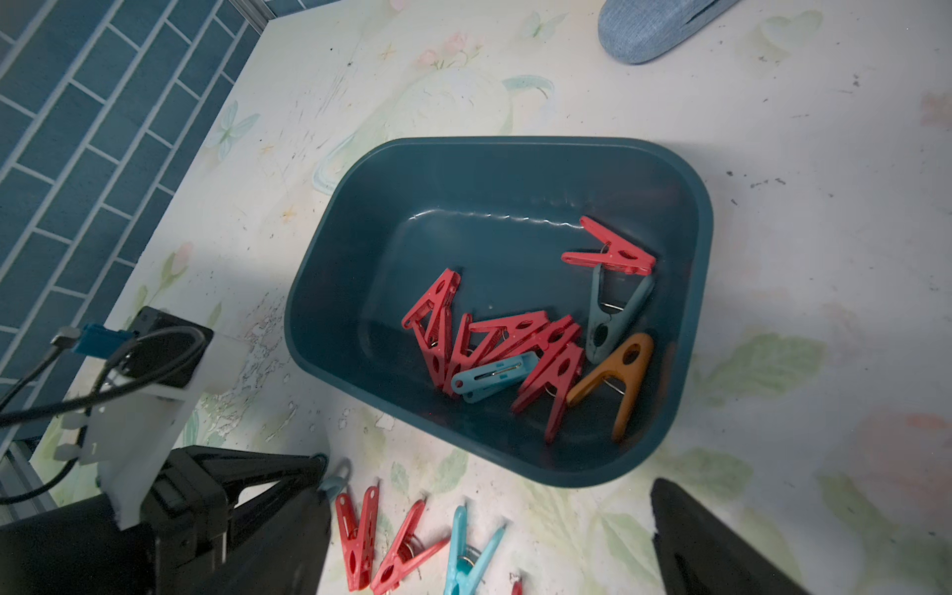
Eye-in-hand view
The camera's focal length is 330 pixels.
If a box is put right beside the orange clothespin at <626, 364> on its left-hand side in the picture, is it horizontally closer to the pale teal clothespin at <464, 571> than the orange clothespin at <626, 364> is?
Yes
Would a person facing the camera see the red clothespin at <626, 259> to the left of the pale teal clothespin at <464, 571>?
Yes
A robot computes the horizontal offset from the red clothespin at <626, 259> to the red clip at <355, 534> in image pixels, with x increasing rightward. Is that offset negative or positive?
Negative
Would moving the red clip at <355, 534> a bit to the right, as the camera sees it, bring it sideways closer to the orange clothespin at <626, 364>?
Yes
